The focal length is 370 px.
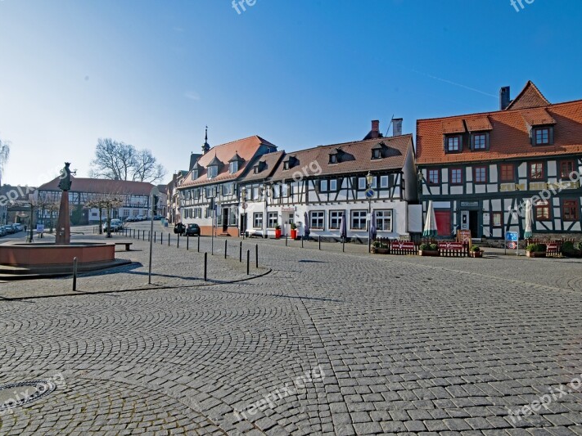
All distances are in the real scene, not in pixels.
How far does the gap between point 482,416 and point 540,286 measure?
29.3 feet

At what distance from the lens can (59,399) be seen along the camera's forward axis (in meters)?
3.86

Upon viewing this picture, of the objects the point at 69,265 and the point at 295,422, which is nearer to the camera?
the point at 295,422

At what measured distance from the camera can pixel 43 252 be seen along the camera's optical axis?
13.6 metres

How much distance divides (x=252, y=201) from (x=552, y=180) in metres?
28.3

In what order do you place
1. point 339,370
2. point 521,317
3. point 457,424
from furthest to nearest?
point 521,317 → point 339,370 → point 457,424

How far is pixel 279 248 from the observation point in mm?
25476

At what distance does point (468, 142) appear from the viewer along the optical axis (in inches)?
1147

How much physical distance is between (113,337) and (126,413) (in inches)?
105

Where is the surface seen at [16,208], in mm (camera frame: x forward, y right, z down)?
(73797, -53812, -1923)

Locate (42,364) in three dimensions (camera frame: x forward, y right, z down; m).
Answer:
(4.80, -3.18, 1.87)

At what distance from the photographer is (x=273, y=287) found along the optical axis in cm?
1058

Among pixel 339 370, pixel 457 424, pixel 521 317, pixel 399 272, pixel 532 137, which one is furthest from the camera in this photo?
pixel 532 137

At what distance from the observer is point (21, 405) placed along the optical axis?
3732 millimetres

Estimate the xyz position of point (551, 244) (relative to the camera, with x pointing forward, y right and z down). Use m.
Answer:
(21.04, 15.04, 1.56)

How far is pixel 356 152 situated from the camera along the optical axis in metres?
34.8

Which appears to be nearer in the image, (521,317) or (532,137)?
(521,317)

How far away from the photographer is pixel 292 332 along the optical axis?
615 centimetres

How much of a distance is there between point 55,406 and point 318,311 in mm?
4876

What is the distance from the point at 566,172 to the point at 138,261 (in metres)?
27.9

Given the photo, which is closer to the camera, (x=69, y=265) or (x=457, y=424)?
(x=457, y=424)

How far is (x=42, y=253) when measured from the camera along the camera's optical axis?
1359 centimetres

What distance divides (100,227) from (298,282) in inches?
1638
